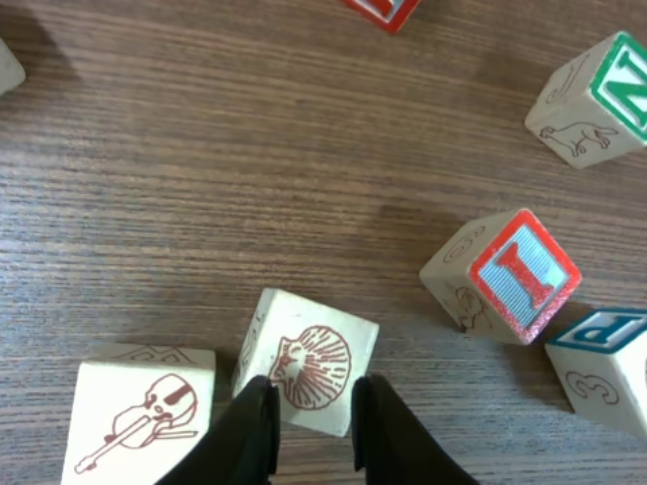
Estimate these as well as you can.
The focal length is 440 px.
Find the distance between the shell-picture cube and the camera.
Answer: 11.0 cm
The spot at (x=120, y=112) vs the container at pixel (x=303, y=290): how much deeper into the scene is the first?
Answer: I don't see the container anywhere in the frame.
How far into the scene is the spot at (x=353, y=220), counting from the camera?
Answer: 15.1 cm
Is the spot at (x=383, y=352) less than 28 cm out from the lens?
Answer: yes
